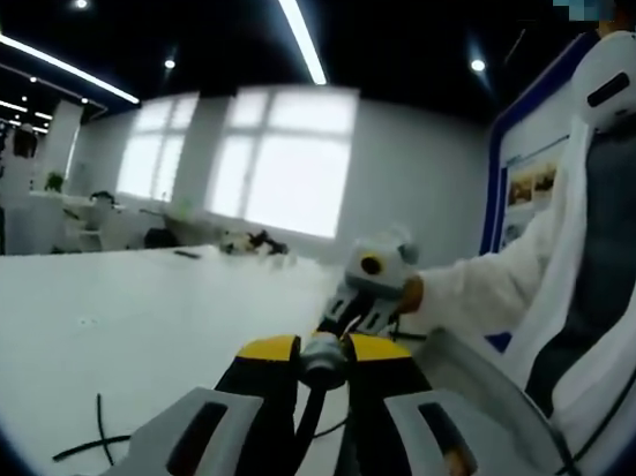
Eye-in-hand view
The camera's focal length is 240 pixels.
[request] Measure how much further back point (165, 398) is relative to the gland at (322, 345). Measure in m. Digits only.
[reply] 0.19
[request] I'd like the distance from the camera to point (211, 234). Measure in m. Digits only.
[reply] 2.34
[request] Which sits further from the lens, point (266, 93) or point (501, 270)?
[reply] point (266, 93)
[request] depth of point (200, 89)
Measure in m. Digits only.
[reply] 2.75
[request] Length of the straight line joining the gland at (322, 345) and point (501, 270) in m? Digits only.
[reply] 0.34
